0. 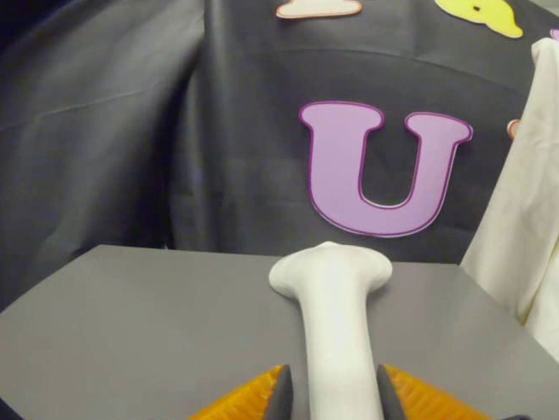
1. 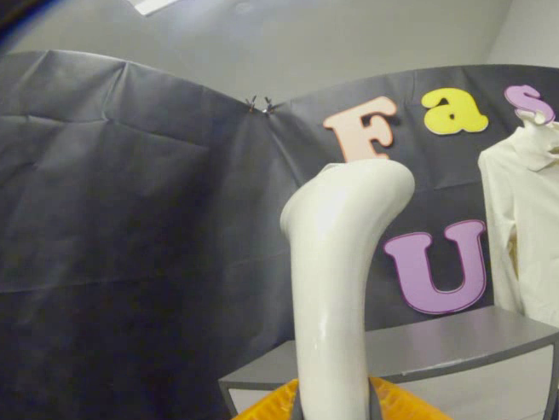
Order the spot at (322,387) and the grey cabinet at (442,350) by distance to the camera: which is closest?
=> The spot at (322,387).
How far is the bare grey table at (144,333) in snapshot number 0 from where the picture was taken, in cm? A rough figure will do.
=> 18cm.
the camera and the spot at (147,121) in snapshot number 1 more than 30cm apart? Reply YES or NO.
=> YES.
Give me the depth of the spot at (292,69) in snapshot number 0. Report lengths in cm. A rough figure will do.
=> 48cm.
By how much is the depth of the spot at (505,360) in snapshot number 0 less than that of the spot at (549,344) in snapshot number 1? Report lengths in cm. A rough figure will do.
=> 5cm.
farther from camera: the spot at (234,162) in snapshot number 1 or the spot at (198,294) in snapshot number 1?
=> The spot at (234,162) in snapshot number 1.
